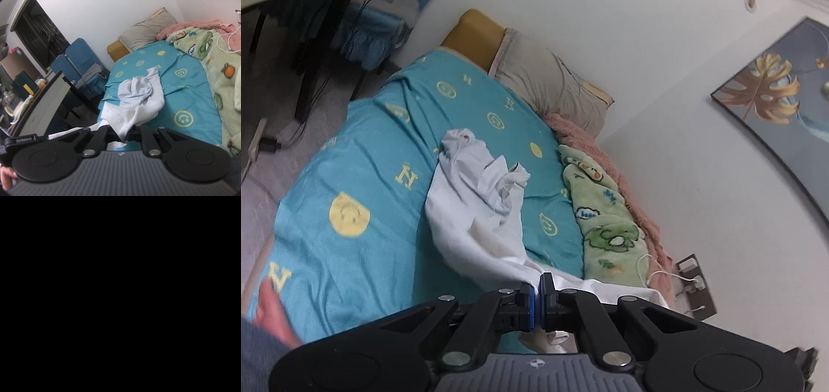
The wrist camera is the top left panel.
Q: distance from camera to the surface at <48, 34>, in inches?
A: Approx. 54.0 in
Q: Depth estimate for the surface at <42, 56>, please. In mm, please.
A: Approx. 1637 mm
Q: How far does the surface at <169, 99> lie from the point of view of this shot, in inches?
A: Approx. 19.4 in
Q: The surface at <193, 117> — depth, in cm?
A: Approx. 36.4 cm
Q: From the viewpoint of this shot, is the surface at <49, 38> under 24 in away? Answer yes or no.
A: No
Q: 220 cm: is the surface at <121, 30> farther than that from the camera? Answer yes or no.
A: No
